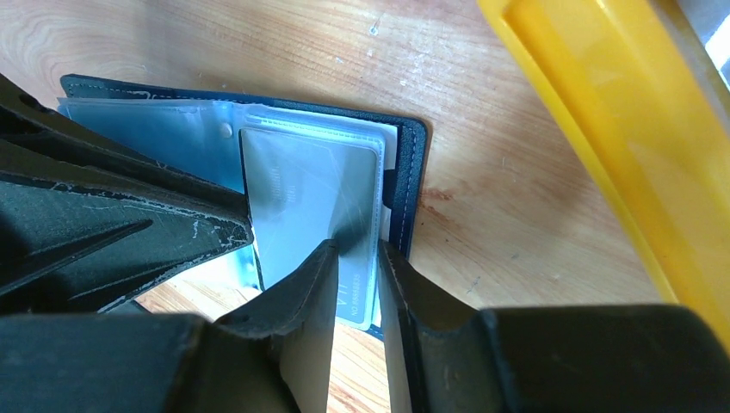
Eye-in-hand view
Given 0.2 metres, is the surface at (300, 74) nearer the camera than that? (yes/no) Yes
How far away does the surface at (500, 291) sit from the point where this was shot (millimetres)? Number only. 136
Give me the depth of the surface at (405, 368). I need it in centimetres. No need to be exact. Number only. 7
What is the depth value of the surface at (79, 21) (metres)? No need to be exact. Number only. 0.19
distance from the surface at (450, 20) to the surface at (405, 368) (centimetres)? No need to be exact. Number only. 10
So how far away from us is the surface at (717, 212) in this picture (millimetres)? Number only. 61
